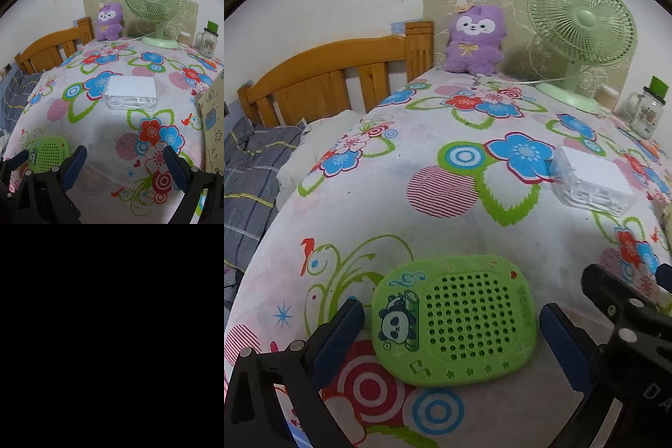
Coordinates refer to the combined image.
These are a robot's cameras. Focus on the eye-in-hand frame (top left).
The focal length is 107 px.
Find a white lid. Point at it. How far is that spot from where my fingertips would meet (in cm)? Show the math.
Where the fingertips would meet: pixel (125, 147), depth: about 12.9 cm
White lid: pixel (131, 92), depth: about 15.2 cm
Forward = object depth - fingertip depth = 15.2 - 12.9 = 2.3 cm
Right of the fingertips: about 0.9 cm
Down from the fingertips: about -7.4 cm
Distance = sqrt(forward^2 + right^2 + down^2) = sqrt(2.3^2 + 0.9^2 + (-7.4)^2) = 7.8 cm
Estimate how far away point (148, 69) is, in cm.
23.4
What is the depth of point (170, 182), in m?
0.107
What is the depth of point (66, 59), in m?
0.610
